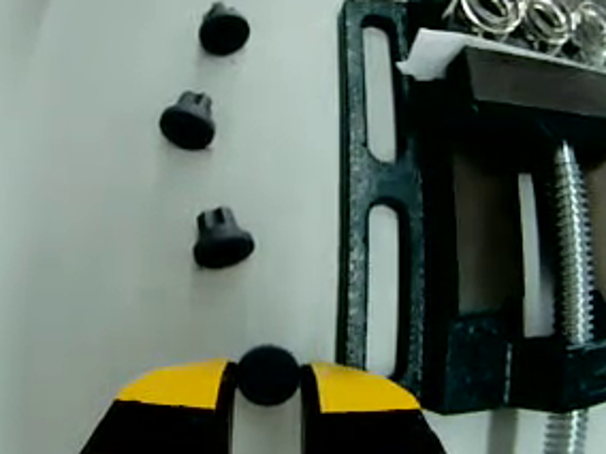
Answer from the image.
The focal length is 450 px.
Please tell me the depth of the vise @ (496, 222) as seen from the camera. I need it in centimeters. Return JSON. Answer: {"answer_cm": 13.0}
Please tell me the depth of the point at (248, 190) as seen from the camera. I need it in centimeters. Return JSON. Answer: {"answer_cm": 15.1}
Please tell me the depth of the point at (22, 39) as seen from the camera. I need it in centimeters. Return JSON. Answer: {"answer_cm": 14.9}
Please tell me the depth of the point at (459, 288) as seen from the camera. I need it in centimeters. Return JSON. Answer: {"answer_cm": 12.7}
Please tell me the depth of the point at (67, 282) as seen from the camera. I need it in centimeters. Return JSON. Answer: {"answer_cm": 13.8}
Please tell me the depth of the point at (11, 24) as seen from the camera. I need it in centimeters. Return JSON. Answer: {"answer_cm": 14.9}
